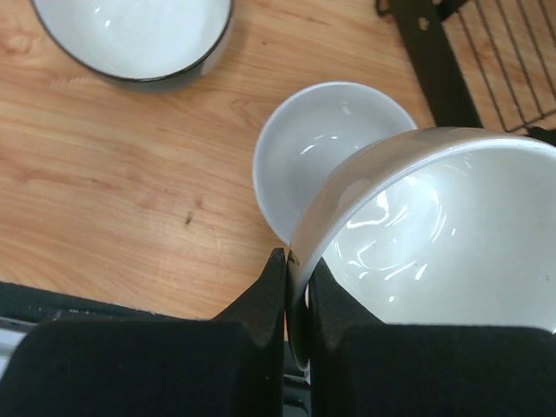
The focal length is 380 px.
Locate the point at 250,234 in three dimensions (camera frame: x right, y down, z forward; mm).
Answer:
(-21, 20, 291)

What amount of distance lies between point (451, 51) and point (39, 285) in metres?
0.33

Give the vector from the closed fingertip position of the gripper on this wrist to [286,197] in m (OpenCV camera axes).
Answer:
(-0.002, -0.028, 0.123)

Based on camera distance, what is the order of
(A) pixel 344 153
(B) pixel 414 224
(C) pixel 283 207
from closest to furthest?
(B) pixel 414 224 < (C) pixel 283 207 < (A) pixel 344 153

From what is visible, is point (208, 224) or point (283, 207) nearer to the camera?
point (283, 207)

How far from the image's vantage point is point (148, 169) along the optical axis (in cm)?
28.5

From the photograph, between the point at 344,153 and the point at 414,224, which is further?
the point at 344,153

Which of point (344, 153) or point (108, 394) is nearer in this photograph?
point (108, 394)

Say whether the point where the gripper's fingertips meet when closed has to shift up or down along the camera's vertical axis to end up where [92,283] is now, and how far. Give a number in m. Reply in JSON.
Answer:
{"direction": "down", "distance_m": 0.035}

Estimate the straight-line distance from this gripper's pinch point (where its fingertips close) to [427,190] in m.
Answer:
0.07

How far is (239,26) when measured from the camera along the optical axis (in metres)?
0.29

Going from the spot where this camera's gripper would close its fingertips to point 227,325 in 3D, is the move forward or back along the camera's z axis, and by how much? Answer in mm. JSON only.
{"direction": "back", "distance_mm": 111}

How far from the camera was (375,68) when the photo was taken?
0.983 feet

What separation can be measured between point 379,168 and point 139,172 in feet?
0.73

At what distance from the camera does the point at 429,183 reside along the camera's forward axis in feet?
0.53

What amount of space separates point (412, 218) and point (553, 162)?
6.3 cm

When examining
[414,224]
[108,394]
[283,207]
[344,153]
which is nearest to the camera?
[108,394]

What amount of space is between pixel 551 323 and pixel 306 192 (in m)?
0.18

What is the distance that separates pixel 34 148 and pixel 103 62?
0.09m

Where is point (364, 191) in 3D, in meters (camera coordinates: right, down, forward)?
(0.024, -0.005, 0.101)

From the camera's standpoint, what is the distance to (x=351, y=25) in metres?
0.30

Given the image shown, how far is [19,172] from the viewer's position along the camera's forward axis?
27.7 centimetres

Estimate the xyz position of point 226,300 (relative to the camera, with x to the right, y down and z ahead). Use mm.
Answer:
(-39, 70, 290)

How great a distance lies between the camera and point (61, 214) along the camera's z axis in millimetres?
280

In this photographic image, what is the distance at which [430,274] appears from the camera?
170 millimetres

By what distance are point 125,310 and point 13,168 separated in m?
0.13

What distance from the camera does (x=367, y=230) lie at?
0.552ft
